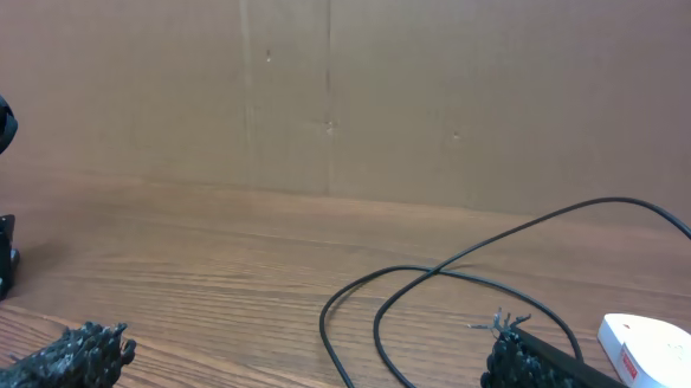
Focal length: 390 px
The white adapter seen at (647, 346) — how much sideways and how much up or down to line up? Use a full sentence.
Answer:
The horizontal and vertical correction to target the white adapter seen at (647, 346) is 266 mm to the right and 155 mm down.
